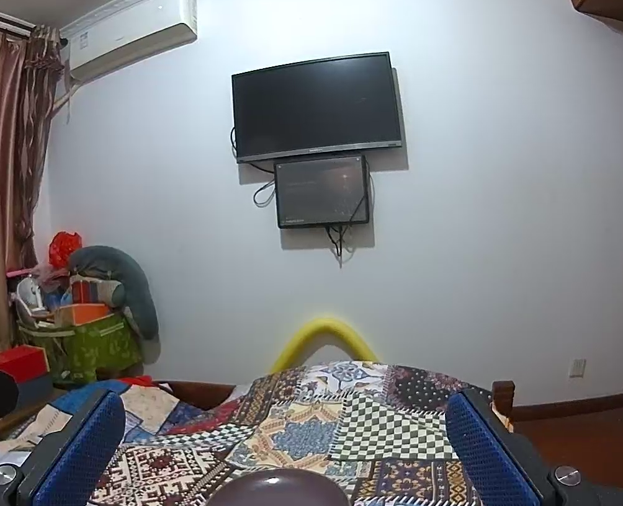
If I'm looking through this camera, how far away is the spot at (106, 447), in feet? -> 0.3
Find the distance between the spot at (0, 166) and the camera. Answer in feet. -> 5.2
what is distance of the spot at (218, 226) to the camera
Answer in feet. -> 5.8
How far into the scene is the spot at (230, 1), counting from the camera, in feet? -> 5.5
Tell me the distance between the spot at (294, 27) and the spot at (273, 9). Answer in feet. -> 0.6
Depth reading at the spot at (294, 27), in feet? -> 5.3
